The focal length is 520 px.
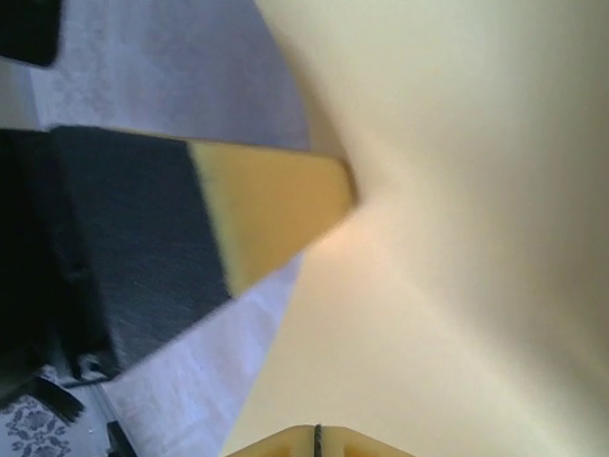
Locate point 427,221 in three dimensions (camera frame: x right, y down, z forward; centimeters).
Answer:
(2.7, -0.1, 11.5)

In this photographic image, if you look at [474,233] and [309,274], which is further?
[309,274]

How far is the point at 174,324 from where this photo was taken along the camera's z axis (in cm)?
11.9

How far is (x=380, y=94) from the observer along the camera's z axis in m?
0.120

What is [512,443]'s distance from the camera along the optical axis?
0.104 metres

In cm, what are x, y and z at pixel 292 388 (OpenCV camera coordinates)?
(-0.4, 5.8, 18.4)

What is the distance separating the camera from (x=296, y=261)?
166 mm

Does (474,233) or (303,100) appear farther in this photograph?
(303,100)

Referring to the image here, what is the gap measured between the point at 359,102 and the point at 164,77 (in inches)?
5.40

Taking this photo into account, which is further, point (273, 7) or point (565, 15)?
point (273, 7)

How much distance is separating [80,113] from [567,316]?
1.293ft

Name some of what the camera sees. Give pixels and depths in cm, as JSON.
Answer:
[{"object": "sheet", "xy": [487, 202], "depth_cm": 10.0}]

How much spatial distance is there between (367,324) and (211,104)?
10.7 centimetres

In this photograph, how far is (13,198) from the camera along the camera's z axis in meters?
0.124

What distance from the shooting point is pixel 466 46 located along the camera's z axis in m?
0.098

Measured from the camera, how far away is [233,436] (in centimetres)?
24.7

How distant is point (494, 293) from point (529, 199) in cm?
2.1

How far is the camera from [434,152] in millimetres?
109
